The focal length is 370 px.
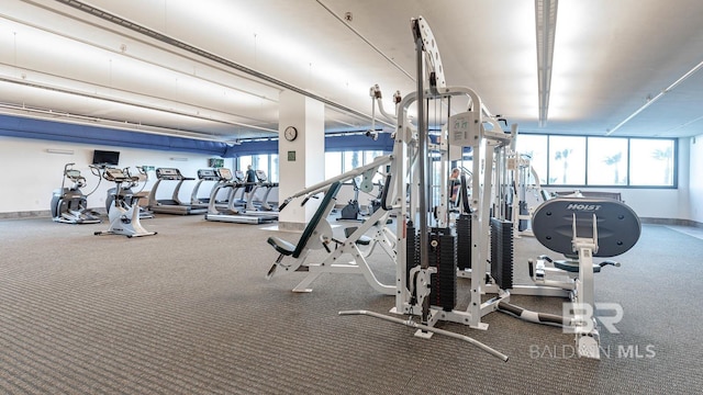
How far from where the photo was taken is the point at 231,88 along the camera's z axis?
784 centimetres

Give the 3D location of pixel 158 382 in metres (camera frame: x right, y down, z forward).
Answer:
(-1.07, 1.02, 2.04)

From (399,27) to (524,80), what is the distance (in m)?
3.05

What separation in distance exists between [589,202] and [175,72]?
715 centimetres

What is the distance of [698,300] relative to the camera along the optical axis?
3.54 m

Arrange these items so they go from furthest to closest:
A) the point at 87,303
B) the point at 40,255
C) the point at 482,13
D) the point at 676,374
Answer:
1. the point at 40,255
2. the point at 482,13
3. the point at 87,303
4. the point at 676,374

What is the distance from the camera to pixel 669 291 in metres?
3.84

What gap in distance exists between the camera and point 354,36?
192 inches

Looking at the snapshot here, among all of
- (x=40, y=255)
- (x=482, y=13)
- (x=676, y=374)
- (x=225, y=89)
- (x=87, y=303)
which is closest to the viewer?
(x=676, y=374)

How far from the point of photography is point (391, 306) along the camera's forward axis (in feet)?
10.9

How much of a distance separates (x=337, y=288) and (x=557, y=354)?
209 cm

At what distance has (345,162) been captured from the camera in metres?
14.6

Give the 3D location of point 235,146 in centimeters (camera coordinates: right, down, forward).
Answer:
(-495, -218, 1580)

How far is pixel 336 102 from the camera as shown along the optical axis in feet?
26.8

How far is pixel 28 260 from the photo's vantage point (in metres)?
5.00

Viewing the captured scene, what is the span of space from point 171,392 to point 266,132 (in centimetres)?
1211

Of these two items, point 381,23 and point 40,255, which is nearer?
point 381,23

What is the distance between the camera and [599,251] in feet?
8.24

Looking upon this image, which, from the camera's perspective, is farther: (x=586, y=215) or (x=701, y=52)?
(x=701, y=52)

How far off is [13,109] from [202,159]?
22.2 ft

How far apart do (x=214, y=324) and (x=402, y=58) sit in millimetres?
4416

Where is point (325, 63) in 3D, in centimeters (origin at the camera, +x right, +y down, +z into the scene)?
(-43, -222, 610)

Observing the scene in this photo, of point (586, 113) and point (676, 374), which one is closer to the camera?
point (676, 374)
